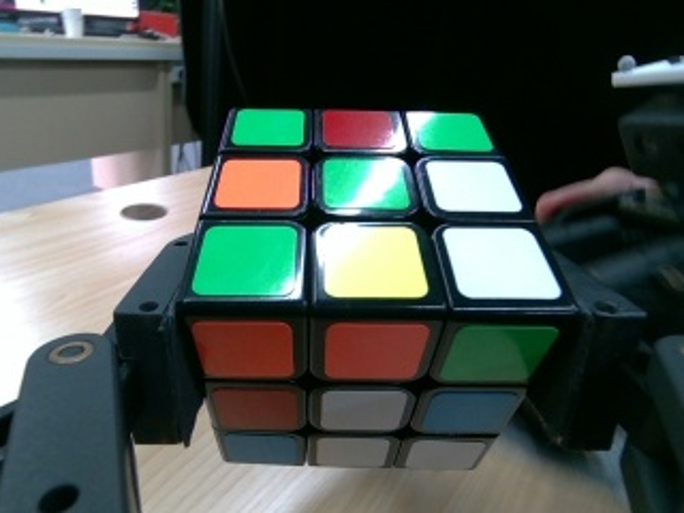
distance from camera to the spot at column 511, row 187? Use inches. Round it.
The range from the camera to the spot at column 511, row 187 is 4 inches.
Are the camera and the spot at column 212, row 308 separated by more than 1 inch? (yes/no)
yes
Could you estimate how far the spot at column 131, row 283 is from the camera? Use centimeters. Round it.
Seen from the camera, the spot at column 131, row 283 lies at a depth of 37 centimeters.
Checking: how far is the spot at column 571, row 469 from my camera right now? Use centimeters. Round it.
The spot at column 571, row 469 is at a depth of 27 centimeters.
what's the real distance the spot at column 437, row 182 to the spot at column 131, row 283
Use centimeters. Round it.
Between the spot at column 437, row 182 and the spot at column 131, row 283, the distance is 34 centimeters.
